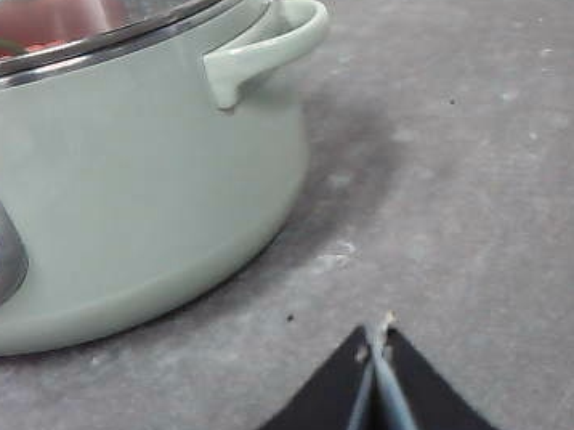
Using depth, how far is point (32, 387) from point (558, 296)? Report lengths in cm. A rough figure will do. Tell me briefly. ~23 centimeters
Which one is deeper in the image, point (76, 133) or point (342, 191)? Answer in a sentence. It's point (342, 191).
Camera distance of point (433, 384)? Report lengths in cm. A rough figure will do. Tell me briefly. Estimated at 10 centimeters.
Please verify whether the lens is less than 13 centimeters from point (558, 296). nope
From this vantage point, how far off is point (32, 387)? Report lengths in cm. A rough figure will do. Tell me briefly. Approximately 33 centimeters.
